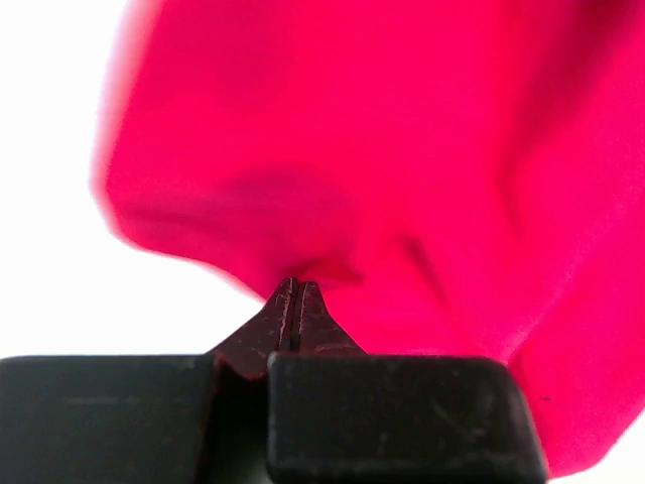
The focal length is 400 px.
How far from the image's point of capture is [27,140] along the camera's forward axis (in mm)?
146

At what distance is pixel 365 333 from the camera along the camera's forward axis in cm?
18.3

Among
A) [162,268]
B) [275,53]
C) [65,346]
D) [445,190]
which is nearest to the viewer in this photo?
[275,53]

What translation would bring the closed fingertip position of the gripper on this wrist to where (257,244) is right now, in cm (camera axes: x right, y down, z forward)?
(-1.8, -1.7, 1.5)

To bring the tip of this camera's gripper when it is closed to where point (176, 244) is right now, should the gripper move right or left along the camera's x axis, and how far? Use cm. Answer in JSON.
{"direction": "left", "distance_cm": 5.3}

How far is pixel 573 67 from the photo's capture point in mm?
127

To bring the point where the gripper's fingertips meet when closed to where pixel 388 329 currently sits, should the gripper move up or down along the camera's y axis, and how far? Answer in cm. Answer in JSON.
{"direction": "down", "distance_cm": 2.2}

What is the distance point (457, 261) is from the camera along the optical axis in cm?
16.2

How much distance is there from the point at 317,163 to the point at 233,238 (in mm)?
47

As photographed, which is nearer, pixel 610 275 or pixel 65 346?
pixel 610 275

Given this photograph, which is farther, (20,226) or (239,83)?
(20,226)

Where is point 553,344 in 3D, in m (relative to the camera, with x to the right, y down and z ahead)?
(0.108, 0.044, 0.177)

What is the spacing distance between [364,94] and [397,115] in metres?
0.014

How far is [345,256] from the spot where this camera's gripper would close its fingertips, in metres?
0.026

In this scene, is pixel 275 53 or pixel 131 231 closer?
pixel 275 53

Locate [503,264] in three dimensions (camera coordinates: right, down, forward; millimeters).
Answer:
(77, 8, 161)

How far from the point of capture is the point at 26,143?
14.7 centimetres

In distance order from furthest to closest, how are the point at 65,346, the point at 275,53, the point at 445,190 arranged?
the point at 65,346, the point at 445,190, the point at 275,53

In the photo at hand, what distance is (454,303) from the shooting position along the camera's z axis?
171 mm

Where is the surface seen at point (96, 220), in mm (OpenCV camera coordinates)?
(-90, -11, 162)

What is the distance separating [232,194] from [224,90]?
0.038 m

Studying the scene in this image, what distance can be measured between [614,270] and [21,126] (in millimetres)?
233

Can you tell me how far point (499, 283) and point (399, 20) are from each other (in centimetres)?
10.9

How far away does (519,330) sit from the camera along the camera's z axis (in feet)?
0.573

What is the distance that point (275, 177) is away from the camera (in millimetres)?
152

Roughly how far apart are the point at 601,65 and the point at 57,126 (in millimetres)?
187

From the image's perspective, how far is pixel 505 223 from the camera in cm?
15.4
